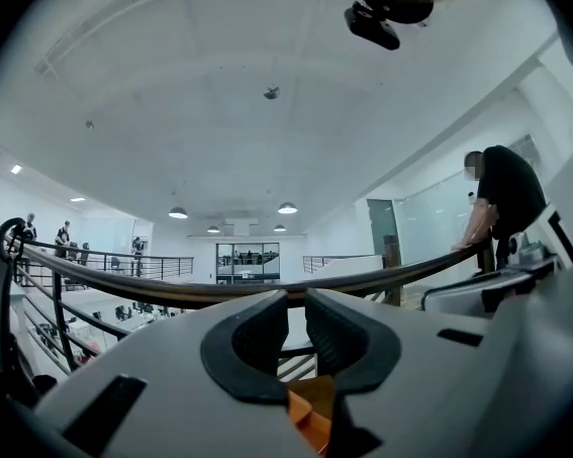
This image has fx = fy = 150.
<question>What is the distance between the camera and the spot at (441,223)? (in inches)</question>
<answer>91.1 inches.</answer>
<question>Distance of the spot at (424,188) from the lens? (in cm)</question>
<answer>265.8 centimetres.</answer>
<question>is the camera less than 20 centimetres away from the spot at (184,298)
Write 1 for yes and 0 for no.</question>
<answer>0</answer>
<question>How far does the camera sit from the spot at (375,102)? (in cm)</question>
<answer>181.2 centimetres.</answer>
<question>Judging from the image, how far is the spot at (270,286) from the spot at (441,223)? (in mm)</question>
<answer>3809 millimetres.</answer>
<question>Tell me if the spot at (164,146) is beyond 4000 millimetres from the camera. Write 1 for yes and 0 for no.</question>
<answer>0</answer>
